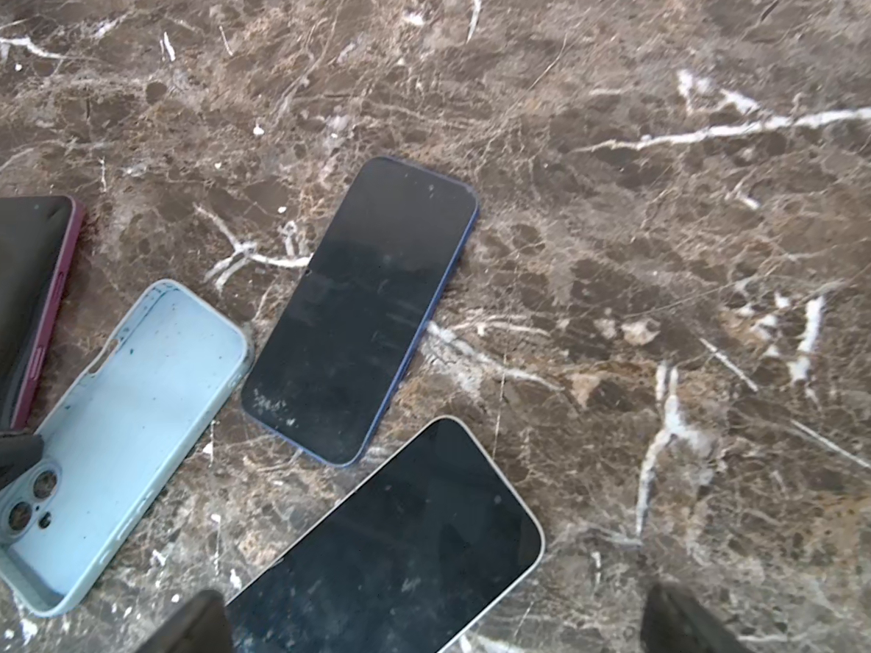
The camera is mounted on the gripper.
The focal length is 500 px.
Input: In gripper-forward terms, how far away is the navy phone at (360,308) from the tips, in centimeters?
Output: 16.5 cm
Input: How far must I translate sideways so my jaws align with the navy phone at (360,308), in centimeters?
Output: 3.7 cm left
